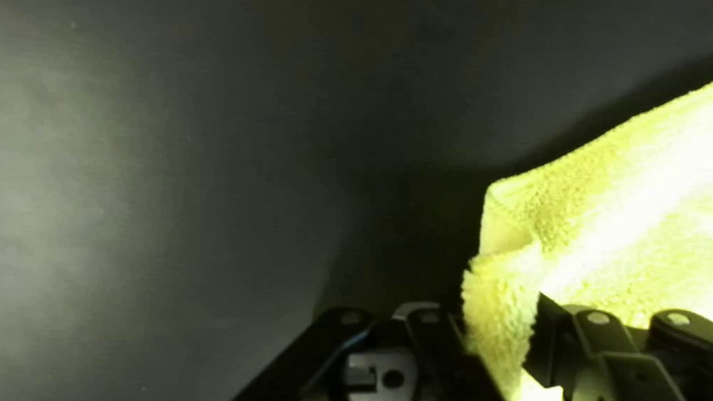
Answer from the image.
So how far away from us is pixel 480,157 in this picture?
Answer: around 19.2 centimetres
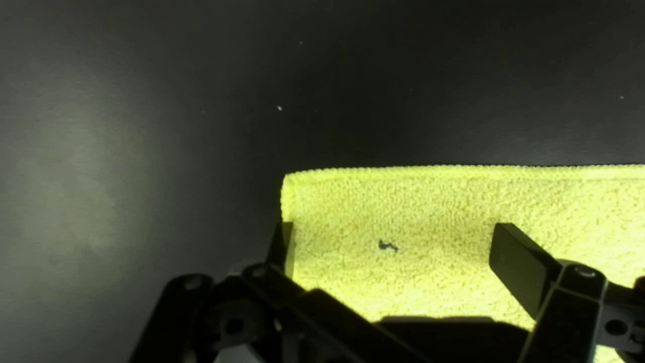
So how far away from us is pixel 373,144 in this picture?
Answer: around 16.2 centimetres
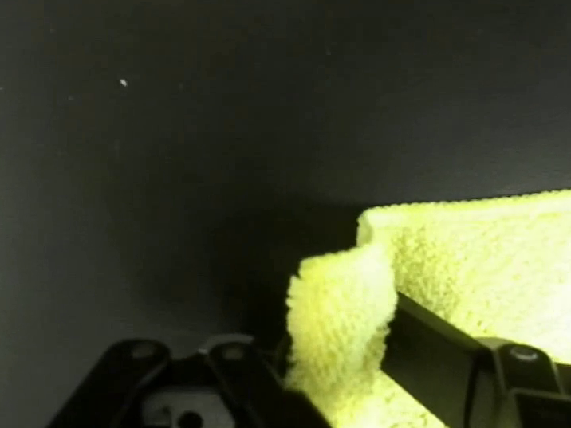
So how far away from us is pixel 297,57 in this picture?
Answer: around 16.4 centimetres
